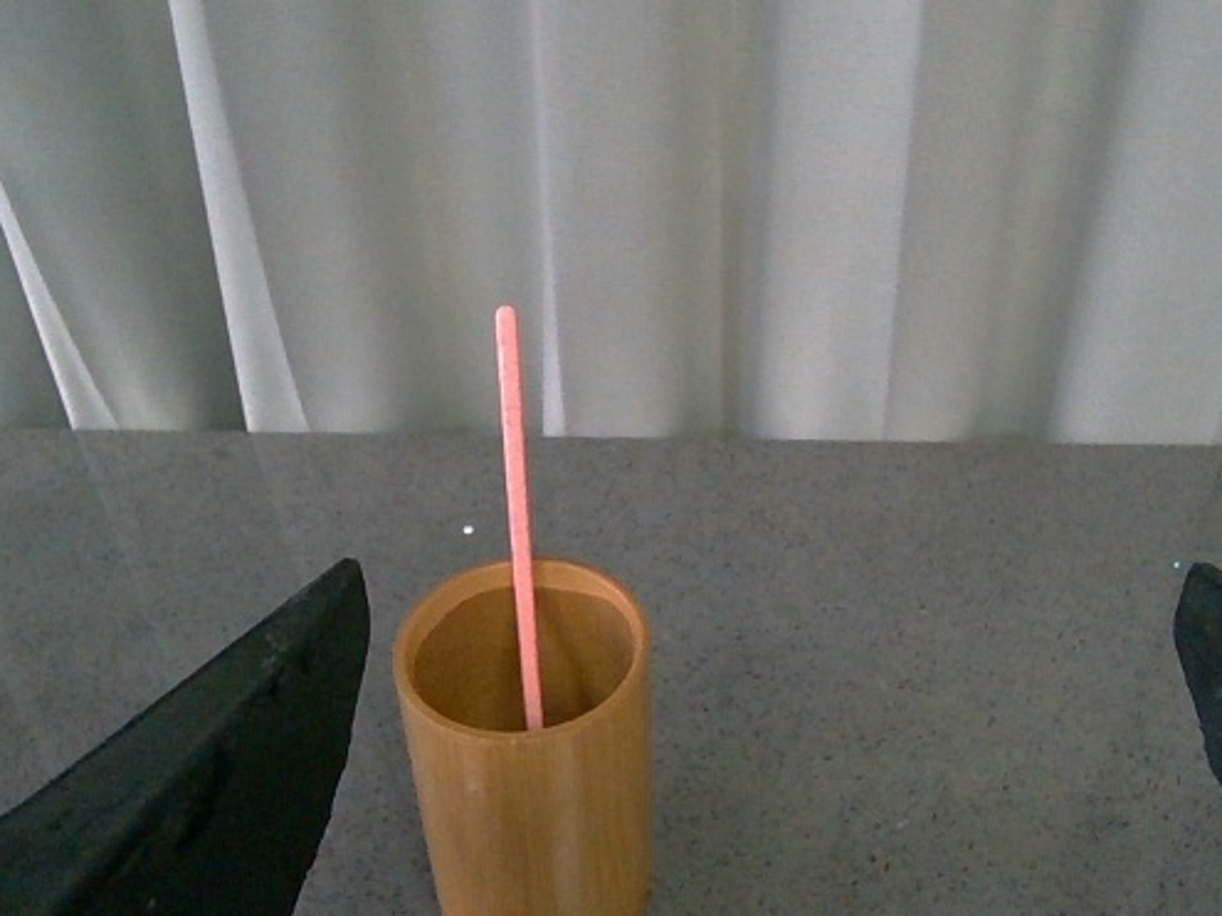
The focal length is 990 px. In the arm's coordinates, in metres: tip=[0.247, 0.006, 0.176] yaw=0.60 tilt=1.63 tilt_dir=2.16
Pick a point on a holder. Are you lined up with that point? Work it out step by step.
Holder: pixel (519, 801)
Spot straight below the gripper: below the image
Gap right in the image ≈ -0.056 m
Gap up in the image ≈ 0.122 m
Image right, in the arm's axes = (cos(yaw), sin(yaw)) = (cos(0.60), sin(0.60)) = (0.825, 0.565)
Image up, in the arm's axes = (-sin(yaw), cos(yaw)) = (-0.565, 0.825)
Move = gap right × image right + gap up × image up = -0.056 × (0.825, 0.565) + 0.122 × (-0.565, 0.825) = (-0.115, 0.069) m
Target = tip + move = (0.247, 0.006) + (-0.115, 0.069) = (0.132, 0.075) m
Distance to move = √((-0.115)² + 0.069²) = 0.134 m
Lined up (within 0.02 m)? 0.134 ≥ 0.02, so no
